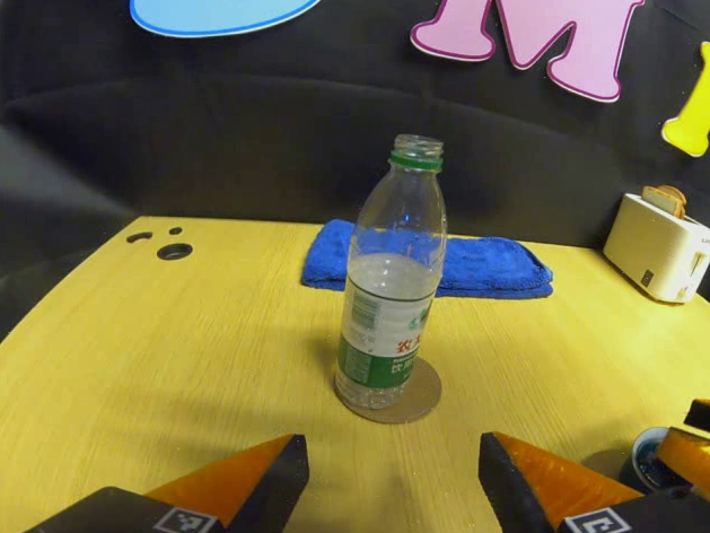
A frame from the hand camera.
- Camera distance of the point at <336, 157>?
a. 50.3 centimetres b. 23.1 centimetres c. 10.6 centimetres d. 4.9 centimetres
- a. 50.3 centimetres
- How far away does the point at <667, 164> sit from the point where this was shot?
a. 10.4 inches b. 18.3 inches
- b. 18.3 inches
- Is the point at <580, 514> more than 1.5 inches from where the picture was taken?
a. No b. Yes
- b. Yes
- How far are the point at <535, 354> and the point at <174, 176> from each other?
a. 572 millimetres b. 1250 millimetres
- a. 572 millimetres
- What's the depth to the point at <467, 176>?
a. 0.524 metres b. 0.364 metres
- a. 0.524 metres
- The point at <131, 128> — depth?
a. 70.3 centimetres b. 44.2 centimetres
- b. 44.2 centimetres
